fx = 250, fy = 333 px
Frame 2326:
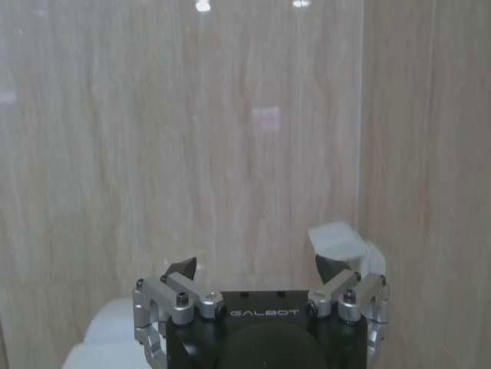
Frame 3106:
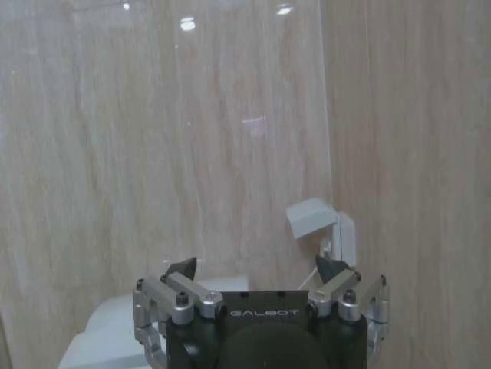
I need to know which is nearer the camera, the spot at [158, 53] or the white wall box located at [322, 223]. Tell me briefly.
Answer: Going with the white wall box located at [322, 223].
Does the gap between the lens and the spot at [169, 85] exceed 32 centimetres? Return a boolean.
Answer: True
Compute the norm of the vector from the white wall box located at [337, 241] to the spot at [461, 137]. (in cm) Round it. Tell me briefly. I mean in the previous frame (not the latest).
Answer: approx 27 centimetres
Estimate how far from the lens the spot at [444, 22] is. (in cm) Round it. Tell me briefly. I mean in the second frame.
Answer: Roughly 30 centimetres from the viewpoint.
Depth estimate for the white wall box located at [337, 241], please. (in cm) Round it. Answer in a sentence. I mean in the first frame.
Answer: I'd say 55 centimetres.
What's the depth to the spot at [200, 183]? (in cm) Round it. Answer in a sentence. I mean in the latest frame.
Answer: The depth is 73 centimetres.
